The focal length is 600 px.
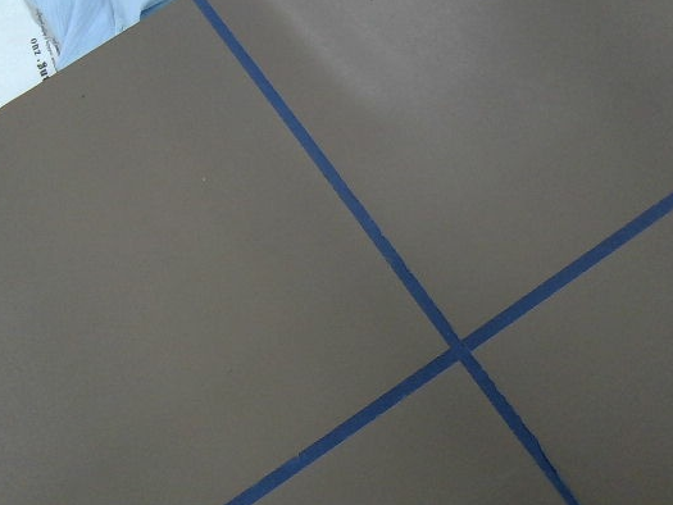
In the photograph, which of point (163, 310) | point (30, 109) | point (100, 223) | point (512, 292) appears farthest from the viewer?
point (30, 109)

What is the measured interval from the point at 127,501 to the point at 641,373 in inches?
13.94

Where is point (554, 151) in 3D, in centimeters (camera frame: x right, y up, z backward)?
(16.1, 7.4, -44.2)

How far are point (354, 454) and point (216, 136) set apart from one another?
0.882 ft

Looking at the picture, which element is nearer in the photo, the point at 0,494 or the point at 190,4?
the point at 0,494

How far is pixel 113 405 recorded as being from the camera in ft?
1.41

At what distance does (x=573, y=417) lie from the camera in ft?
1.26

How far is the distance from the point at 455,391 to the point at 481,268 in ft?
0.29

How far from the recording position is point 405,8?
0.50 m

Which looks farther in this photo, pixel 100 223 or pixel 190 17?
pixel 190 17

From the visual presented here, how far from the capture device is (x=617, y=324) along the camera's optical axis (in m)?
0.40

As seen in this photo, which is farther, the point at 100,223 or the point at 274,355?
the point at 100,223

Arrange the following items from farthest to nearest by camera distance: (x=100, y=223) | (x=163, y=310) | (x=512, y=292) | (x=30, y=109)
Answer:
(x=30, y=109) > (x=100, y=223) > (x=163, y=310) > (x=512, y=292)

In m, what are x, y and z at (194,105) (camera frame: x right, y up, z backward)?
(-0.118, 0.122, -0.497)

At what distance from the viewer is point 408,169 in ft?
1.49

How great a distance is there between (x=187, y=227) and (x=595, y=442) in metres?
0.33

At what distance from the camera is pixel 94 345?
1.460 feet

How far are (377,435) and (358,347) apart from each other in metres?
0.06

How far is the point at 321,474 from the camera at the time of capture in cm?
39.5

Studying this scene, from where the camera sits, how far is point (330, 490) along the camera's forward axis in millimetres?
391

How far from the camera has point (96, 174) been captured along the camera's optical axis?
49.0 centimetres

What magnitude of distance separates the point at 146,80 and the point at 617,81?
38.0 cm

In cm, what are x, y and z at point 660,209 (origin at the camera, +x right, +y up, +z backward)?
(22.8, 3.0, -41.9)
